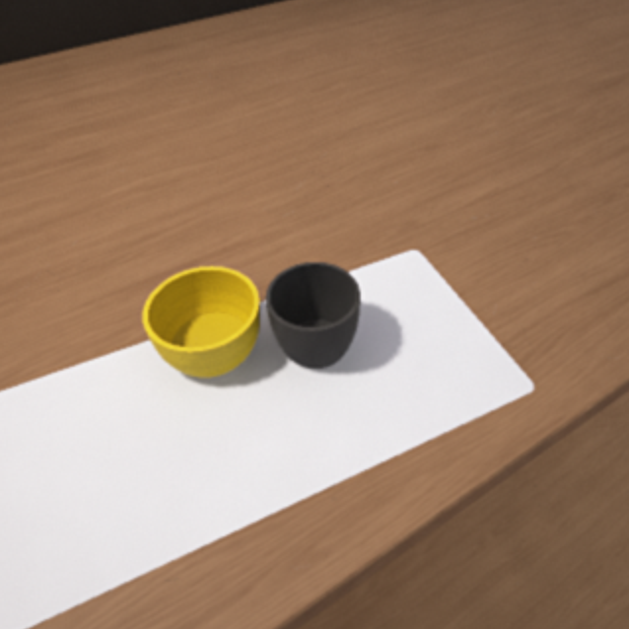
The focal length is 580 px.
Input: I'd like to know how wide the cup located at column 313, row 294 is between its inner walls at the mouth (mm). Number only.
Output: 78
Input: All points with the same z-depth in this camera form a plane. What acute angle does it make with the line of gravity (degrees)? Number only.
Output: 48
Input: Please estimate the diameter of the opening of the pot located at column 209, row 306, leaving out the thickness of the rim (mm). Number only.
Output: 95
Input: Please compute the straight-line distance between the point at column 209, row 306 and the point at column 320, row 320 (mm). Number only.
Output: 112
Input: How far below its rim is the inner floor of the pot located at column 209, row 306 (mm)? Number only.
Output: 51
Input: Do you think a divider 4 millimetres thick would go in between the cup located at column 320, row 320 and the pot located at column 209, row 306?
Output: yes
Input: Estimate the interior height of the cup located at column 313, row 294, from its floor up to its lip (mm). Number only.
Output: 67
